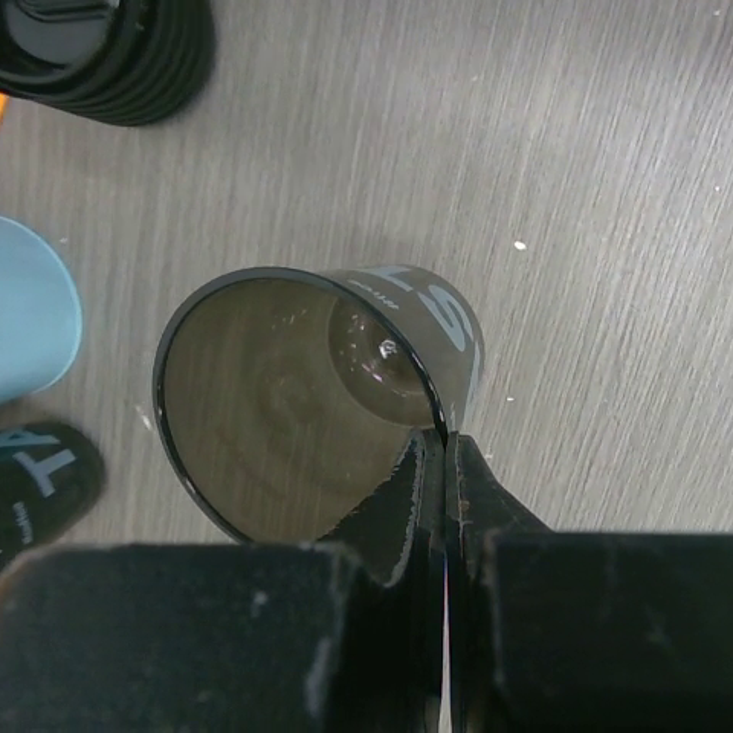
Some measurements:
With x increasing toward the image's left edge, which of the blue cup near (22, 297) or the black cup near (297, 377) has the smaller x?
the black cup

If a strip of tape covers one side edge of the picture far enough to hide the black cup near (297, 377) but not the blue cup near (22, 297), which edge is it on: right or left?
right

